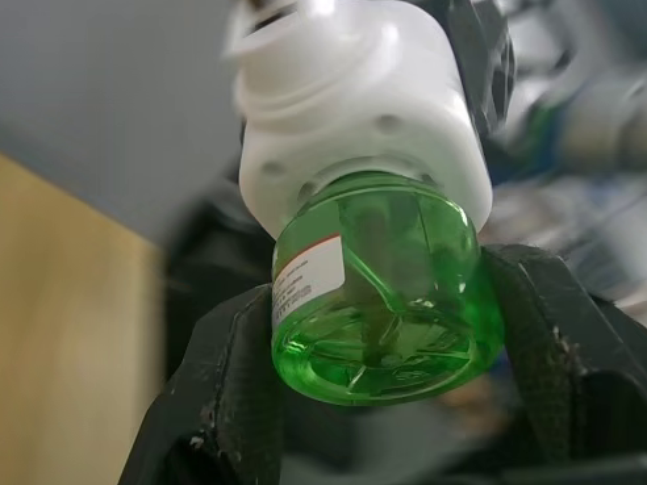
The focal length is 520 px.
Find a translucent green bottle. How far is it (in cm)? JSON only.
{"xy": [387, 314], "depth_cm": 8.6}
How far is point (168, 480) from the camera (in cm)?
6.2
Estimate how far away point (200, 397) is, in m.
0.07
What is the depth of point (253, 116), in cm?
11.0
